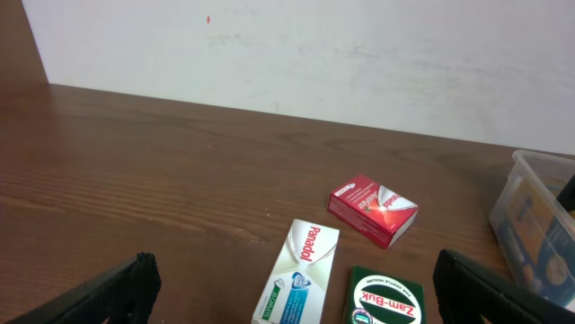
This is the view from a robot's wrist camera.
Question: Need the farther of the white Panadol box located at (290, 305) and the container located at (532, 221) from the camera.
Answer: The container

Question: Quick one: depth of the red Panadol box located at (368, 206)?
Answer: 343mm

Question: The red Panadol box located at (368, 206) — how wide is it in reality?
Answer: 88mm

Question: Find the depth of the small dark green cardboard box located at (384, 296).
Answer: 250mm

